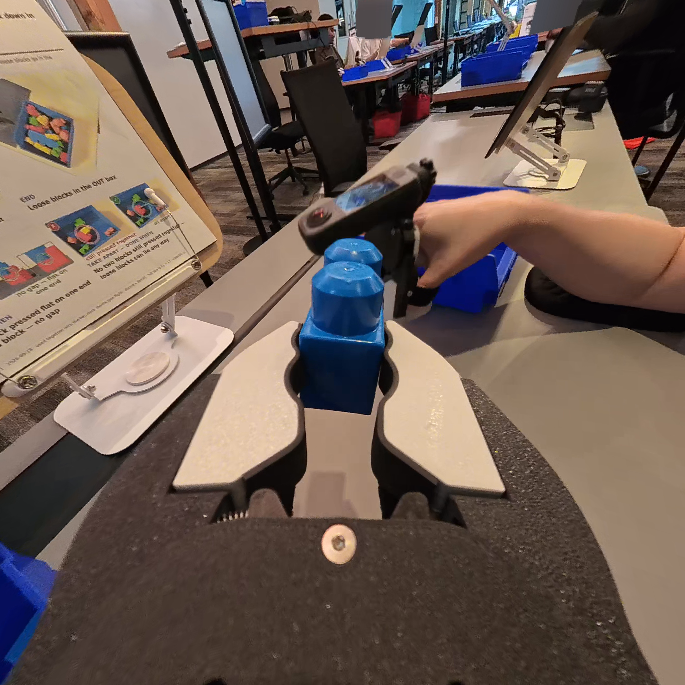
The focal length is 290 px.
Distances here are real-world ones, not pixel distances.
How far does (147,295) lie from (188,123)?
5.44 metres

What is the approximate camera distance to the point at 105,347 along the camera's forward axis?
1694 mm

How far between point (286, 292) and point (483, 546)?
0.52m

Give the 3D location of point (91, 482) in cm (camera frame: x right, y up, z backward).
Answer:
(-28.1, -15.7, -32.2)

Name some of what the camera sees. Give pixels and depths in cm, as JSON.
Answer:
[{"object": "blue bin", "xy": [474, 282], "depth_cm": 37.8}, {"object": "blue two-stud block", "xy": [341, 374], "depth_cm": 11.3}, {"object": "white stand", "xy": [141, 381], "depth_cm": 40.3}, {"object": "grey table", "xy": [556, 426], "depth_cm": 29.2}]

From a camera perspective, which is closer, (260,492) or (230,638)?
(230,638)

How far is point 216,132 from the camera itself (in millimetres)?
4662

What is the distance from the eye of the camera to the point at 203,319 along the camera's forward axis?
0.51 m

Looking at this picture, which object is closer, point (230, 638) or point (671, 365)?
point (230, 638)

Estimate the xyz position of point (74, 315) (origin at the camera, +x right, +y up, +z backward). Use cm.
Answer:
(-25.6, 2.5, -27.5)

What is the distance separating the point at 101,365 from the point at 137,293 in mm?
1699

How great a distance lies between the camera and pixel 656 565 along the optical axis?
211mm

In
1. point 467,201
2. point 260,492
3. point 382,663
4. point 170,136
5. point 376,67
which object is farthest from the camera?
point 376,67

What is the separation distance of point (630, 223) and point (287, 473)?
0.43 m

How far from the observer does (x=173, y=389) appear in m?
0.40

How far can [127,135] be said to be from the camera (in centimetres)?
31.5

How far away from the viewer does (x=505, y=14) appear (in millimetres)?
2439

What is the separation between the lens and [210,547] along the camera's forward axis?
0.05m
